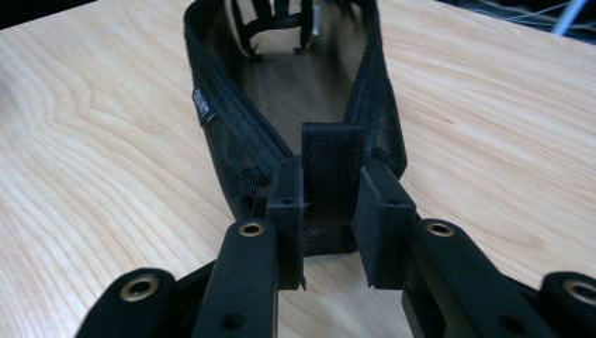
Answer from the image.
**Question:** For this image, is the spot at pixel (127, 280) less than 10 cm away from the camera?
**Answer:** yes

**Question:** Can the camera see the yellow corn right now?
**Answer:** no

